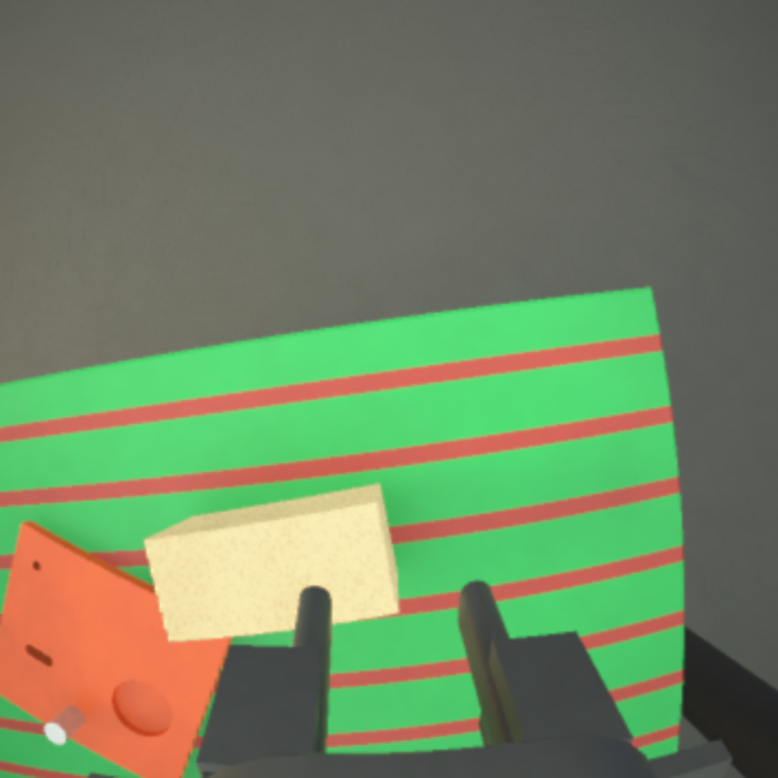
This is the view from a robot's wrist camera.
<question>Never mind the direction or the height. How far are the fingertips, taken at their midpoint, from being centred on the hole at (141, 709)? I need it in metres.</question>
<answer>0.17</answer>
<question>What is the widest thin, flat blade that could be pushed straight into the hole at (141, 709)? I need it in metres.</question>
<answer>0.04</answer>
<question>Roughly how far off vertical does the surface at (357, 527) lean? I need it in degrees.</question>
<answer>90</answer>
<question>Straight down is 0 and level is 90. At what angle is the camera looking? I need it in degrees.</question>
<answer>3</answer>
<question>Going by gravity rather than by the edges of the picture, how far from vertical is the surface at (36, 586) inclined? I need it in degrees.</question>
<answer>90</answer>
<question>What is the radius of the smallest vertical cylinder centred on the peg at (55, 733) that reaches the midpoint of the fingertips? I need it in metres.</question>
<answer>0.22</answer>
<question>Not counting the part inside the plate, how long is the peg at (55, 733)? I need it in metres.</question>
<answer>0.02</answer>
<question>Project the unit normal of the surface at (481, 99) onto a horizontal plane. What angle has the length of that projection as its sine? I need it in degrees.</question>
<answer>0</answer>
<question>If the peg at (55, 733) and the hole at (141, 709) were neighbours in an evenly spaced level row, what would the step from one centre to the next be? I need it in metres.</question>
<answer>0.05</answer>
